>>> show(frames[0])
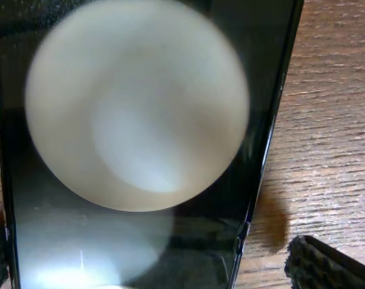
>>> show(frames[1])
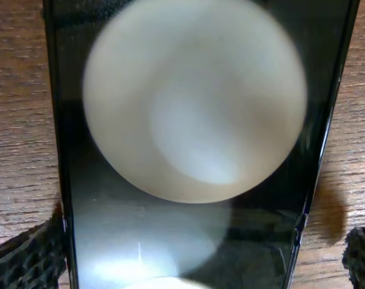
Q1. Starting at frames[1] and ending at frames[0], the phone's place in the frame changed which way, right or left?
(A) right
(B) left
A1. B

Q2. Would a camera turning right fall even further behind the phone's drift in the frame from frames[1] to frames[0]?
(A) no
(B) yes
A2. B

